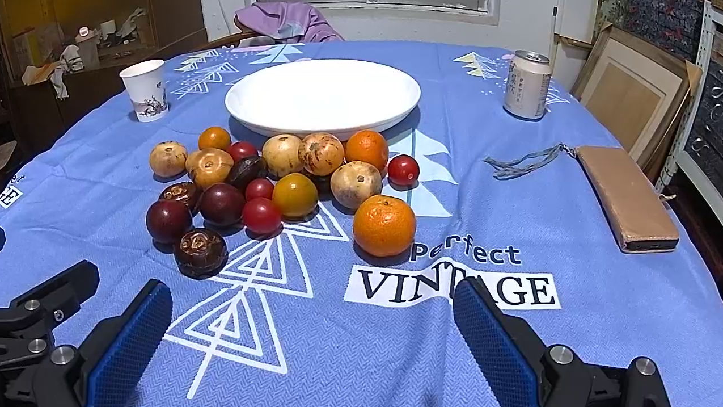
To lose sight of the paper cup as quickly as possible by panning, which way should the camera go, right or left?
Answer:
right
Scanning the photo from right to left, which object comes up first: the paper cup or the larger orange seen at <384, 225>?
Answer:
the larger orange
